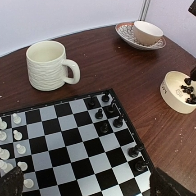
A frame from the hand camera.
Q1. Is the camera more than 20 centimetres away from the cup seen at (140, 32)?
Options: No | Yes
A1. Yes

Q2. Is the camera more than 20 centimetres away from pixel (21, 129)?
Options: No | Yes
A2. Yes

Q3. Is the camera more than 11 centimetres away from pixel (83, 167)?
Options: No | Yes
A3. Yes

